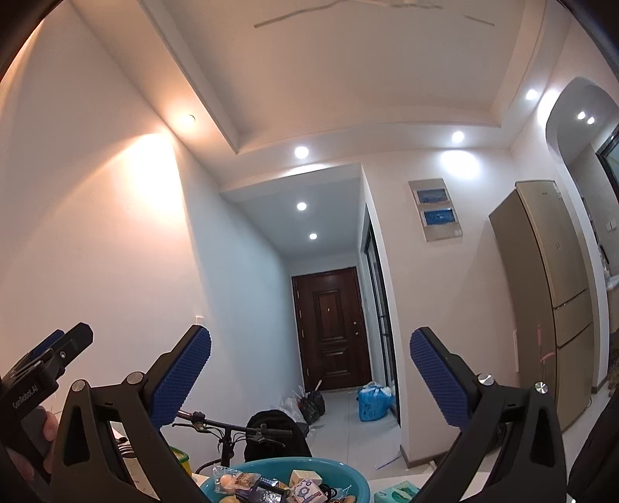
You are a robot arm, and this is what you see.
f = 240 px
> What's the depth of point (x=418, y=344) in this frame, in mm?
94
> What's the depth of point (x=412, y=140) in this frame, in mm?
1647
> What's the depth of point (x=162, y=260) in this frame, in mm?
1131
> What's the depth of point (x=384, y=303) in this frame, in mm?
2437
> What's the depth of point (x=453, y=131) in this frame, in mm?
1503
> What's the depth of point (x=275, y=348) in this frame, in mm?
2764
